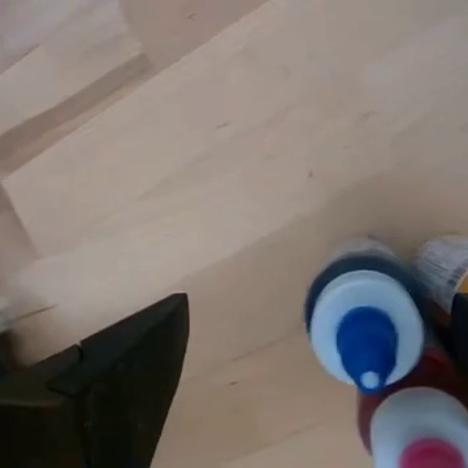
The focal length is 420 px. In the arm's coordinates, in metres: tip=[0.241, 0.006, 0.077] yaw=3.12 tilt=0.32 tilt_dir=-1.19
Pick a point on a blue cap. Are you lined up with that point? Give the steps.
Blue cap: pixel (372, 355)
Going straight down, the gripper lands at: (314, 268)
Gap right in the image ≈ 0.015 m
Gap up in the image ≈ -0.008 m
Image right, in the arm's axes = (cos(yaw), sin(yaw)) = (cos(3.12), sin(3.12)) = (-1.000, 0.022)
Image up, in the arm's axes = (-sin(yaw), cos(yaw)) = (-0.022, -1.000)
Move = gap right · image right + gap up · image up = 0.015 · (-1.000, 0.022) + (-0.008) · (-0.022, -1.000) = (-0.015, 0.008) m
Goal = tip + move = (0.241, 0.006) + (-0.015, 0.008) = (0.226, 0.014) m
Distance to move = √((-0.015)² + 0.008²) = 0.017 m
Lined up (within 0.02 m)? 0.017 < 0.02, so yes
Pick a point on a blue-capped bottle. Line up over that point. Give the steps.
Blue-capped bottle: pixel (377, 297)
Going straight down, the gripper lands at: (314, 268)
Gap right in the image ≈ 0.018 m
Gap up in the image ≈ 0.004 m
Image right, in the arm's axes = (cos(yaw), sin(yaw)) = (cos(3.12), sin(3.12)) = (-1.000, 0.022)
Image up, in the arm's axes = (-sin(yaw), cos(yaw)) = (-0.022, -1.000)
Move = gap right · image right + gap up · image up = 0.018 · (-1.000, 0.022) + 0.004 · (-0.022, -1.000) = (-0.018, -0.004) m
Goal = tip + move = (0.241, 0.006) + (-0.018, -0.004) = (0.223, 0.002) m
Distance to move = √((-0.018)² + (-0.004)²) = 0.018 m
Already lined up (within 0.02 m)? 0.018 < 0.02, so yes
